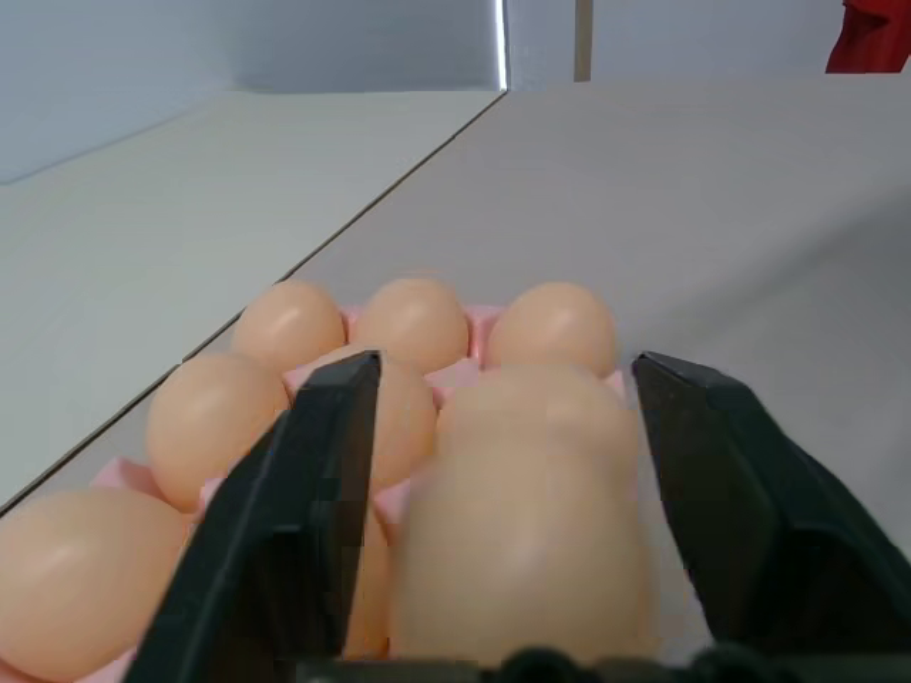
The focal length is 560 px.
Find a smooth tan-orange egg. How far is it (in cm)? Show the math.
Position in the image: (558, 323)
Endpoints: (497, 321), (615, 333)
Apparent span = √((615 − 497)² + (333 − 321)²) = 119 px
Real span ≈ 3.7 cm
Depth = focal length × real span ÷ apparent span = 560 × 3.7 ÷ 119 = 17.4 cm
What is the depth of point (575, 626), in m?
0.08
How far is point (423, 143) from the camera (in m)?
0.47
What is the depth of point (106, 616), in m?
0.11
